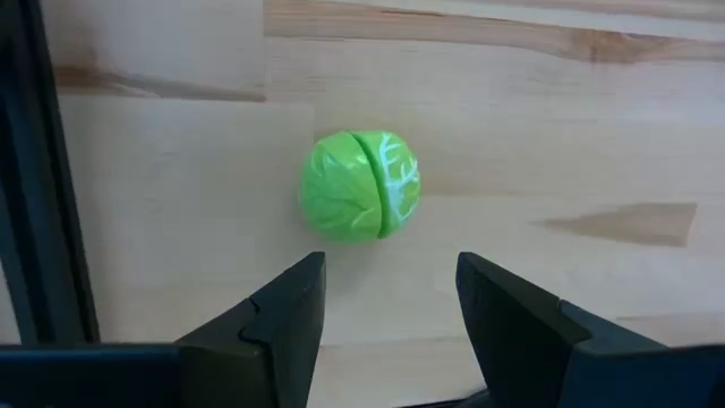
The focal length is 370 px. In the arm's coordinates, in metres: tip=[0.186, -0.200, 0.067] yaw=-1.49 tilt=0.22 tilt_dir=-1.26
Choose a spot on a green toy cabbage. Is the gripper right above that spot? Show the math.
Green toy cabbage: at (359, 187)
Where the gripper would land: (366, 221)
Gap right in the picture ≈ -0.003 m
Gap up in the picture ≈ 0.014 m
Picture right, in the arm's axes = (cos(yaw), sin(yaw)) = (cos(-1.49), sin(-1.49)) = (0.081, -0.997)
Picture up, in the arm's axes = (-sin(yaw), cos(yaw)) = (0.997, 0.081)
Move = gap right · picture right + gap up · picture up = -0.003 · (0.081, -0.997) + 0.014 · (0.997, 0.081) = (0.014, 0.004) m
Goal = tip + move = (0.186, -0.200) + (0.014, 0.004) = (0.200, -0.196) m
Distance to move = √(0.014² + 0.004²) = 0.015 m
Lined up (within 0.02 m)? 0.015 < 0.02, so yes
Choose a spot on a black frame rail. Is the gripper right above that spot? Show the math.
Black frame rail: at (34, 170)
Where the gripper would land: (366, 221)
Gap right in the picture ≈ -0.131 m
Gap up in the picture ≈ 0.023 m
Picture right, in the arm's axes = (cos(yaw), sin(yaw)) = (cos(-1.49), sin(-1.49)) = (0.081, -0.997)
Picture up, in the arm's axes = (-sin(yaw), cos(yaw)) = (0.997, 0.081)
Move = gap right · picture right + gap up · picture up = -0.131 · (0.081, -0.997) + 0.023 · (0.997, 0.081) = (0.012, 0.132) m
Goal = tip + move = (0.186, -0.200) + (0.012, 0.132) = (0.198, -0.068) m
Distance to move = √(0.012² + 0.132²) = 0.133 m
Lined up (within 0.02 m)? 0.133 ≥ 0.02, so no
